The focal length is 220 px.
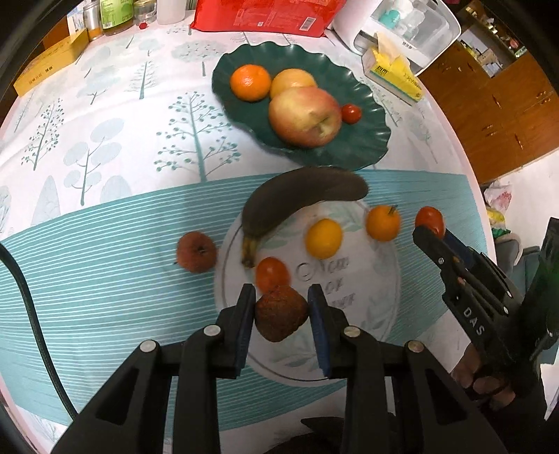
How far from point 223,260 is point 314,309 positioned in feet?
0.315

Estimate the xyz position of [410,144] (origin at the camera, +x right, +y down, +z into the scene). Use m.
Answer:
(0.230, -0.162, 0.297)

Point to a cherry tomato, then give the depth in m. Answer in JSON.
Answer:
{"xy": [351, 114], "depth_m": 0.229}

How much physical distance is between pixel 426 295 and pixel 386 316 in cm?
8.6

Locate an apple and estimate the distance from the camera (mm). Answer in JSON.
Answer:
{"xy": [304, 115], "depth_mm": 156}

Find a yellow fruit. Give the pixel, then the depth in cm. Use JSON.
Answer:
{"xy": [323, 238], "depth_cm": 17.2}

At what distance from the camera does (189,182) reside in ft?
0.575

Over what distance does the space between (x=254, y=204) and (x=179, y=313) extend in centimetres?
10.5

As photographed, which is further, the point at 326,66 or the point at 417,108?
the point at 417,108

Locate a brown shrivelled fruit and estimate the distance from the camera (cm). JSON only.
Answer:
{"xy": [281, 313], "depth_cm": 10.3}

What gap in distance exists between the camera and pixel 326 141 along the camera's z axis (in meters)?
0.187

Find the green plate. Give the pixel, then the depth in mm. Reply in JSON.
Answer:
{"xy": [367, 140], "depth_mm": 242}

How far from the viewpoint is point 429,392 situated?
41 millimetres

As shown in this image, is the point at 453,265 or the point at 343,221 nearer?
the point at 453,265

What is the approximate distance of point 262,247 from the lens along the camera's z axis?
0.183 meters

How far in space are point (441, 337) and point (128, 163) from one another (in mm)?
462

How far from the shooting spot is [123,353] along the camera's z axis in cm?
12.5

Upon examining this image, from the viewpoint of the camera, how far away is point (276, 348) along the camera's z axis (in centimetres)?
16.7

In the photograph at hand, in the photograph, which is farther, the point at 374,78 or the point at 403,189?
the point at 374,78

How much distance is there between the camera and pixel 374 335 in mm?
198

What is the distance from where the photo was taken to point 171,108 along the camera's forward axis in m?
0.184

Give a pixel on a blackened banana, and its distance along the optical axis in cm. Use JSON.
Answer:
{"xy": [304, 199], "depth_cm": 17.8}

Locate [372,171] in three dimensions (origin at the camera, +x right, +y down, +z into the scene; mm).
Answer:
(120, -83, 245)
